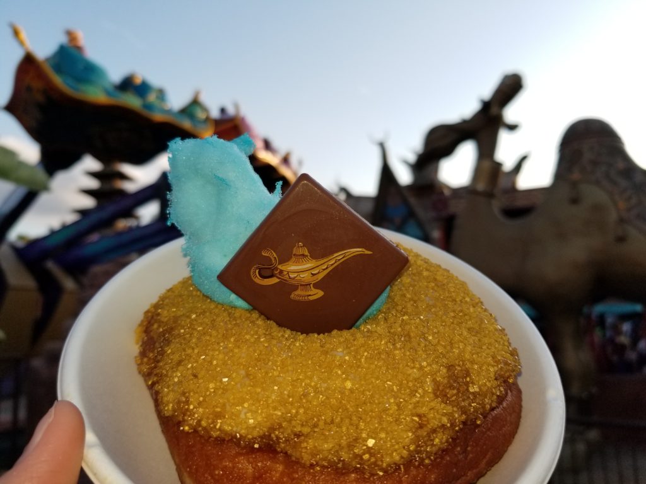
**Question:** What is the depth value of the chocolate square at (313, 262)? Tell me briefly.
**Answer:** Depth: 130 millimeters.

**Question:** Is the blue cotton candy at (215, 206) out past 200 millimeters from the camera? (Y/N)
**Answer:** N

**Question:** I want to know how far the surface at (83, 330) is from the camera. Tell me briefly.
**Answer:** Somewhere near 139 millimeters.

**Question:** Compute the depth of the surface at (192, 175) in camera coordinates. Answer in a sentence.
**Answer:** I'd estimate 140 millimeters.

